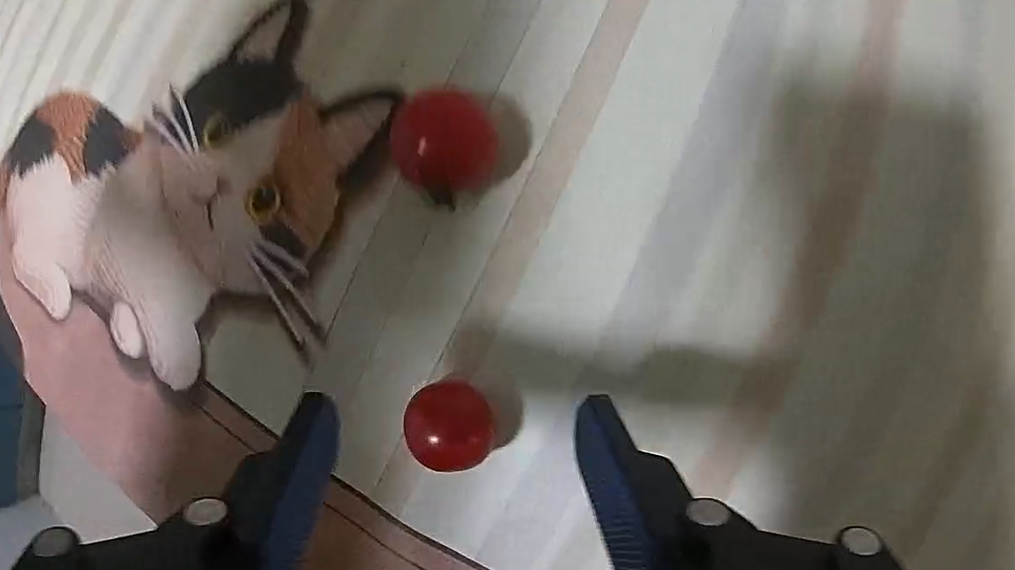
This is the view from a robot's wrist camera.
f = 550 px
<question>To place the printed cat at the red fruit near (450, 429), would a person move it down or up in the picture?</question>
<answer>down</answer>
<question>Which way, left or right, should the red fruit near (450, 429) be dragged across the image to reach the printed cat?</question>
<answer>left</answer>
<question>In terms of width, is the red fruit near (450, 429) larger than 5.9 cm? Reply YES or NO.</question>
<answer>NO</answer>
